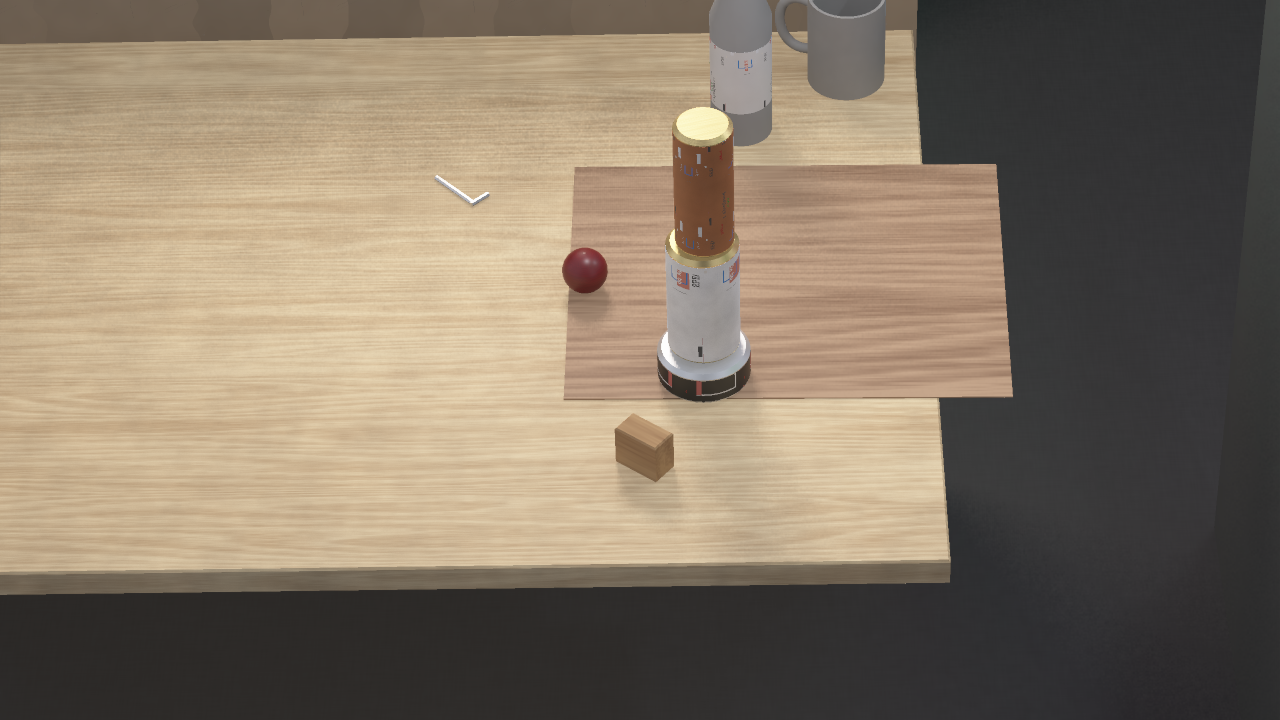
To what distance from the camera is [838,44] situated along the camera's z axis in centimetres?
398.2

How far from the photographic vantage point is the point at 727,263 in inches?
142.50

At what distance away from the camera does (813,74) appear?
4030 mm

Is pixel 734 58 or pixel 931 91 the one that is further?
pixel 931 91

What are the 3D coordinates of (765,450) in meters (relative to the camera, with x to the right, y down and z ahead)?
(0.112, 0.081, 3.661)

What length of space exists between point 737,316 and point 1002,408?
1124mm

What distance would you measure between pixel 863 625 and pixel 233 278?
0.971 meters

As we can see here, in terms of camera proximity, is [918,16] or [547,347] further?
[918,16]

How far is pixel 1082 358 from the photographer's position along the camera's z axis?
480.7cm

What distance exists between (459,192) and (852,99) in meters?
0.406

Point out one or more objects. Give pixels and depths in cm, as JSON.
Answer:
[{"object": "block", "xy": [644, 447], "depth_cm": 361.3}, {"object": "can", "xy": [702, 302], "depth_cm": 363.9}]

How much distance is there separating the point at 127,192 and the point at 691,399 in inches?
24.71

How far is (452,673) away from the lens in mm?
4455

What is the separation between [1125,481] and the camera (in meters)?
4.652

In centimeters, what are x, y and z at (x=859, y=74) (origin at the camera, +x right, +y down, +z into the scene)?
(21.5, -28.0, 400.8)

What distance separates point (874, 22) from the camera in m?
3.976

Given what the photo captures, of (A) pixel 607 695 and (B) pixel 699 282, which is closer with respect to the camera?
(B) pixel 699 282

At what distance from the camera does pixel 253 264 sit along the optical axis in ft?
12.684
